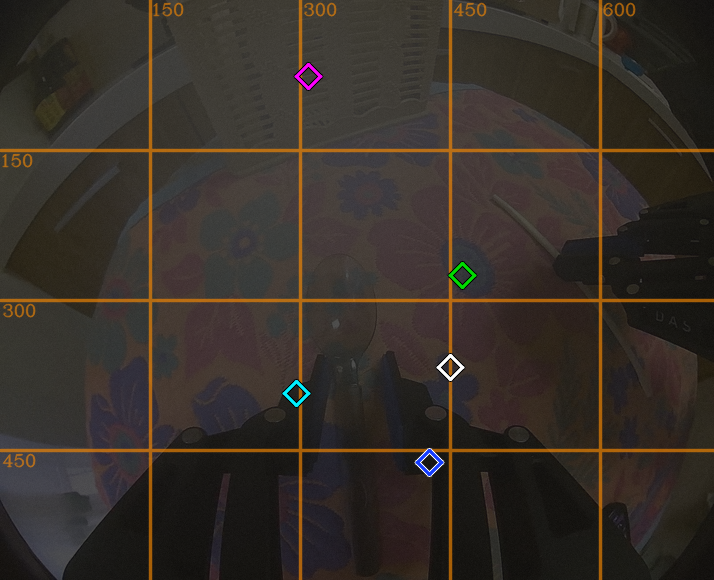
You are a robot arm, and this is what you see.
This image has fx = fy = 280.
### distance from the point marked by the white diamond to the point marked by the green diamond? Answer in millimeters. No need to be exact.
52 mm.

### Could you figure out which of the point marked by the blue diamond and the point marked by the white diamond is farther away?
The point marked by the white diamond.

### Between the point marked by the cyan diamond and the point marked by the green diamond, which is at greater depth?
The point marked by the green diamond.

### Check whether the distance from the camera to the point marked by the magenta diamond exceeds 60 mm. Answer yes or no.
Yes.

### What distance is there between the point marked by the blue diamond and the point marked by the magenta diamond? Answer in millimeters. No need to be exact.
210 mm.

